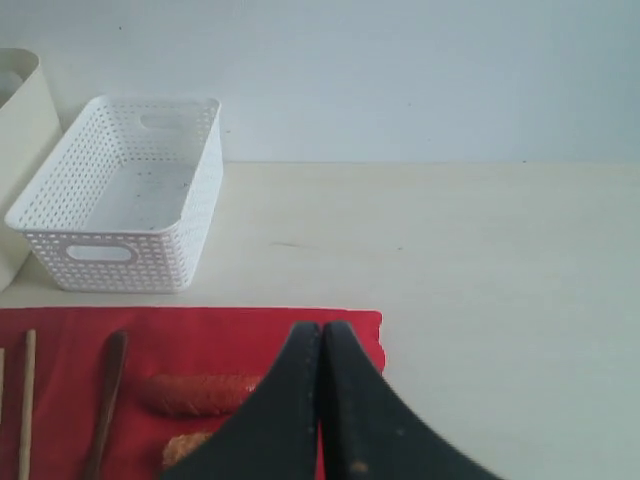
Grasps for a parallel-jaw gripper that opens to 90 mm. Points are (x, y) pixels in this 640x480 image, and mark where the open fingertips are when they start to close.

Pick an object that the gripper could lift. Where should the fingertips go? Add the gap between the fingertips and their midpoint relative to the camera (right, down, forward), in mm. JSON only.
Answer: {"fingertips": [[193, 425], [202, 372]], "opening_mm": 40, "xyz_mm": [-91, 135, 377]}

